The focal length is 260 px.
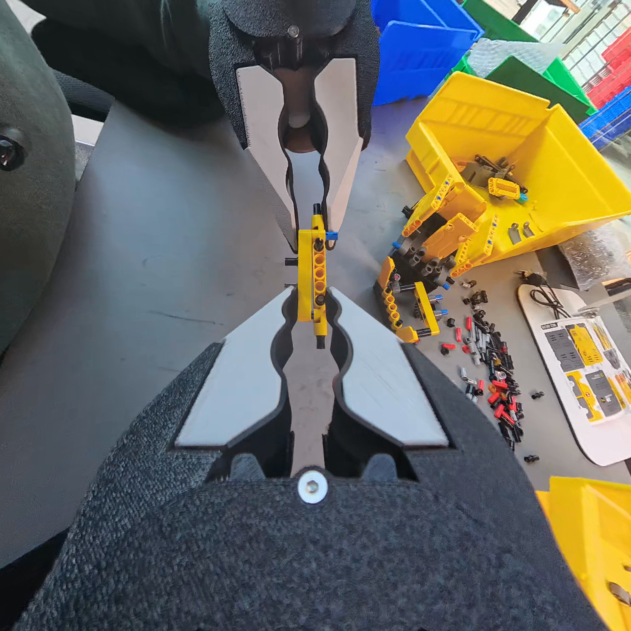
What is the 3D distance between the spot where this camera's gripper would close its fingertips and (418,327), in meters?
0.16

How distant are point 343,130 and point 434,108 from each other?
0.876 ft

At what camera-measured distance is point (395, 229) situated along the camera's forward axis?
31.7 centimetres

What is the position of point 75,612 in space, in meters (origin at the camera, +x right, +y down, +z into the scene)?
(-0.034, 0.042, 0.038)

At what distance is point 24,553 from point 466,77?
532mm

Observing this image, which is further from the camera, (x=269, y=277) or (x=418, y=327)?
(x=418, y=327)

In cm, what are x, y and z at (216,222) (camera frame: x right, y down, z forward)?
(-8.6, -8.1, 22.9)

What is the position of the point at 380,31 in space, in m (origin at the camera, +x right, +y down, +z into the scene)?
(0.122, -0.536, 0.499)

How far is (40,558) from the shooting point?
116 millimetres

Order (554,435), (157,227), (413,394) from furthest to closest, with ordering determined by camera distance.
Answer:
(554,435), (157,227), (413,394)

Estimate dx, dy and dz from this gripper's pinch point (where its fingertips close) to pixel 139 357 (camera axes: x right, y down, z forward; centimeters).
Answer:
(-11.3, 4.1, 1.8)

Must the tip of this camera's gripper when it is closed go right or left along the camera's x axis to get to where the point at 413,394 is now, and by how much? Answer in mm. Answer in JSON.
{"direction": "right", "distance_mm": 28}

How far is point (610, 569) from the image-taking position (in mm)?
244

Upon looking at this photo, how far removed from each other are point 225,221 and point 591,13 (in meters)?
6.10

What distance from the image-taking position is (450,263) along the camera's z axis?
269mm

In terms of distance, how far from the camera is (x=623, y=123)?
323.6 centimetres

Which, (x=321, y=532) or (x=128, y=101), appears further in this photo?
(x=128, y=101)

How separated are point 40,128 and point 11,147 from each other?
1.08 inches

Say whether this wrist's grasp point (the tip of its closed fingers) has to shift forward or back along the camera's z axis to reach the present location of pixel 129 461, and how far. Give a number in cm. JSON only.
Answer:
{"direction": "back", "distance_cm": 9.3}

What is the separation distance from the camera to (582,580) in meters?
0.18

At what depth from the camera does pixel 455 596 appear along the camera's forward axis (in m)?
0.04

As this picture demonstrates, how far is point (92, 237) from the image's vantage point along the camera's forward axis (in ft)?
0.61

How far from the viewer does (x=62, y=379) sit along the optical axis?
0.499 ft

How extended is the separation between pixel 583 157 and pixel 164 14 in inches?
22.85

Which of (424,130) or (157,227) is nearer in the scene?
(157,227)

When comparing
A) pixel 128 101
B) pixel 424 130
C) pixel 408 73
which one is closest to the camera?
pixel 128 101

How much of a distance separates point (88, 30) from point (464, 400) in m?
0.40
